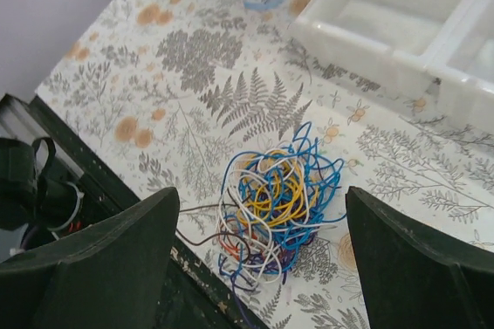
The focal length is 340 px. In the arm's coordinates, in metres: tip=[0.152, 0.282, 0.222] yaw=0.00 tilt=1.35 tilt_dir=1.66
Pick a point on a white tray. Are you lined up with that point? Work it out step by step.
White tray: pixel (413, 12)
Going straight down, the gripper lands at: (343, 262)
Gap right in the picture ~ 0.108 m
Gap up in the picture ~ 0.270 m
Picture right, in the arm's axes = (cos(yaw), sin(yaw)) = (cos(0.00), sin(0.00)) = (1.000, 0.000)
Picture up, in the arm's axes = (-sin(yaw), cos(yaw)) = (0.000, 1.000)
Move = gap right * picture right + gap up * picture up = 0.108 * (1.000, 0.000) + 0.270 * (0.000, 1.000) = (0.108, 0.270) m
New position = tip + move = (0.152, 0.282) + (0.108, 0.270) = (0.260, 0.552) m
Distance to move = sqrt(0.108**2 + 0.270**2) = 0.291 m
Lined up (within 0.02 m)? 0.291 >= 0.02, so no
